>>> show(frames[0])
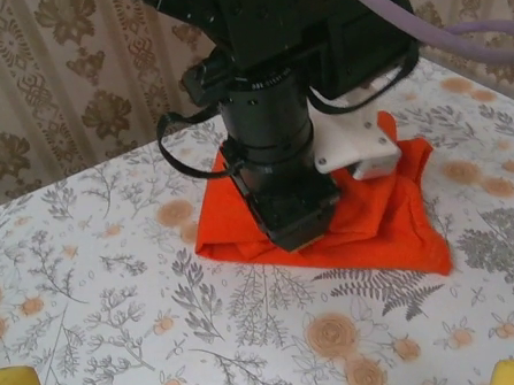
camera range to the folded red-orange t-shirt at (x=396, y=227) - 40.1 cm
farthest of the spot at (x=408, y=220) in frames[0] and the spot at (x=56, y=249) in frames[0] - the spot at (x=56, y=249) in frames[0]
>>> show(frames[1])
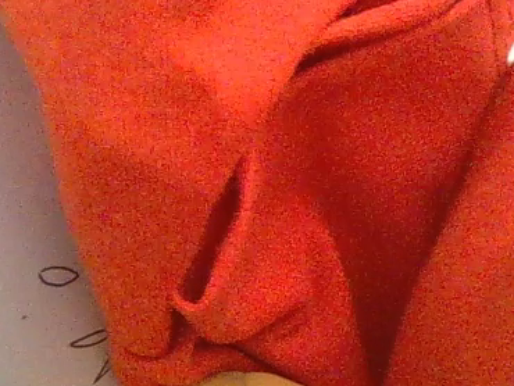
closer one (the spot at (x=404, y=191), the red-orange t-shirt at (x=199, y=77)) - the red-orange t-shirt at (x=199, y=77)
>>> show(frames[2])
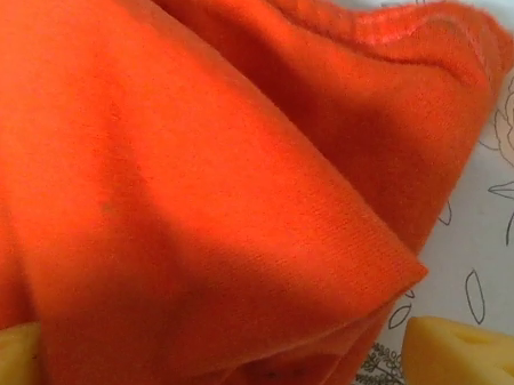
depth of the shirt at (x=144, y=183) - 8.2 cm
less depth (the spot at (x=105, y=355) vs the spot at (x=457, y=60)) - the spot at (x=105, y=355)
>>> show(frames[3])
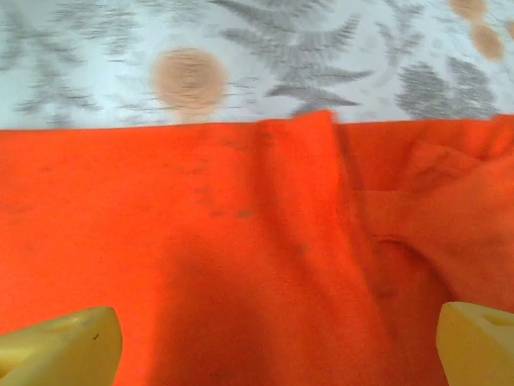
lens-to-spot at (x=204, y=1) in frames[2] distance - 11.6 cm
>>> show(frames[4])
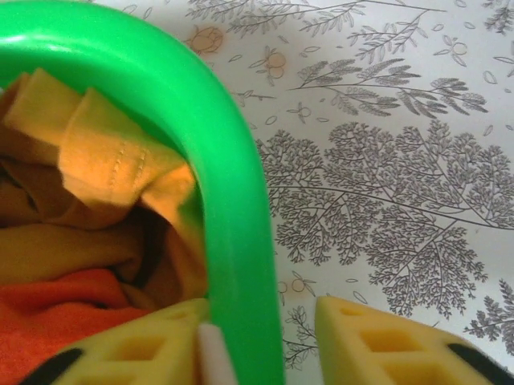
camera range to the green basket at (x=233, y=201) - 8.6 cm
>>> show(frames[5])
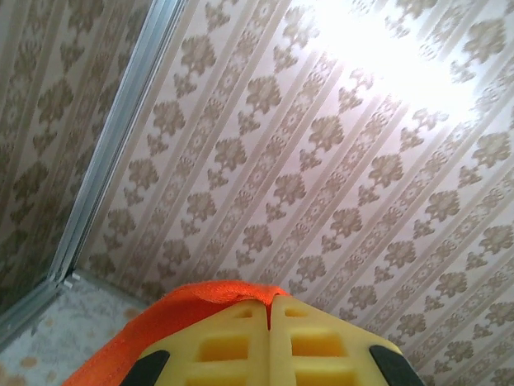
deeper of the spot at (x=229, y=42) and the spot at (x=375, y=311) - the spot at (x=375, y=311)
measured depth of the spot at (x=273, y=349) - 6.3 cm
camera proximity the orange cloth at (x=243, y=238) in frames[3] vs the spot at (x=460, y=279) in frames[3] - the orange cloth at (x=243, y=238) in frames[3]
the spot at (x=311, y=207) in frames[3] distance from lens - 19.2 cm
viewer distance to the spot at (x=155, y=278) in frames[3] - 16.9 cm
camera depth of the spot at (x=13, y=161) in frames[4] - 12.6 cm
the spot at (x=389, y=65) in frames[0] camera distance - 27.7 cm
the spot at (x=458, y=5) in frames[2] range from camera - 11.8 cm
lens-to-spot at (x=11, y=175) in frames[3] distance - 16.5 cm
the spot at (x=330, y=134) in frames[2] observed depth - 11.5 cm
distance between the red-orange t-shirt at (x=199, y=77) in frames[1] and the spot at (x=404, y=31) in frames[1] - 3.2 cm
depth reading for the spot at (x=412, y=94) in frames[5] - 57.9 cm
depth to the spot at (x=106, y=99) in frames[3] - 20.0 cm
